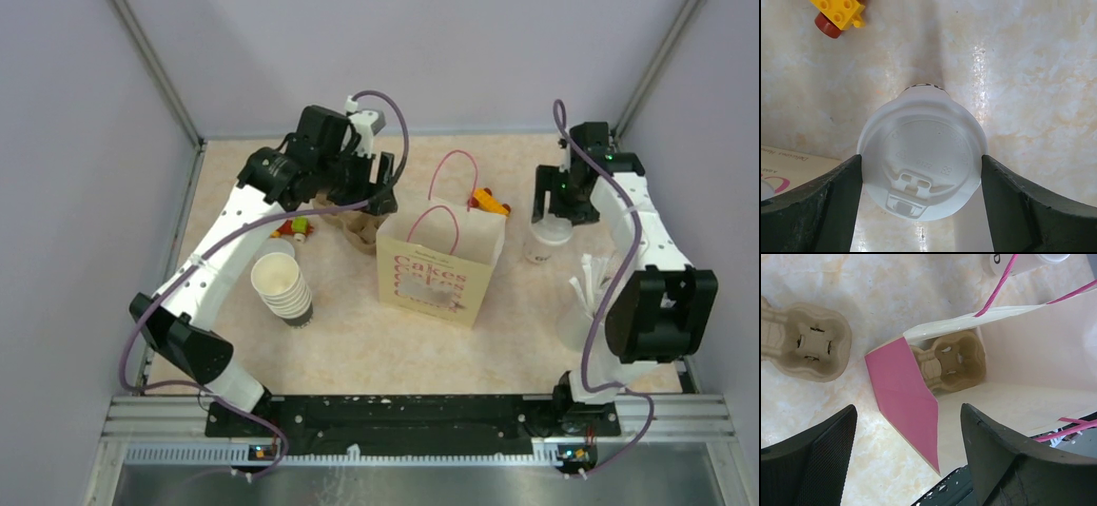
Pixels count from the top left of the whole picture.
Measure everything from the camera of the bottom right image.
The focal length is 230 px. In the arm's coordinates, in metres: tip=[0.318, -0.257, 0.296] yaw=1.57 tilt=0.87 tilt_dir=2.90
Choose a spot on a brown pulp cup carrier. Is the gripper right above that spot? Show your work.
Brown pulp cup carrier: at (950, 359)
Where the gripper would land: (866, 386)
Offset right in the image ≈ 0.164 m
Offset up in the image ≈ 0.052 m
Image right, in the arm's axes = (cos(yaw), sin(yaw)) = (cos(1.57), sin(1.57)) = (0.001, 1.000)
Image up, in the arm's axes = (-sin(yaw), cos(yaw)) = (-1.000, 0.001)
Move = offset right × image right + offset up × image up = 0.164 × (0.001, 1.000) + 0.052 × (-1.000, 0.001) = (-0.052, 0.164) m
Target = tip + move = (0.318, -0.257) + (-0.052, 0.164) = (0.266, -0.093) m
Distance to move = √((-0.052)² + 0.164²) = 0.172 m
Lined up (within 0.02 m)? 0.172 ≥ 0.02, so no
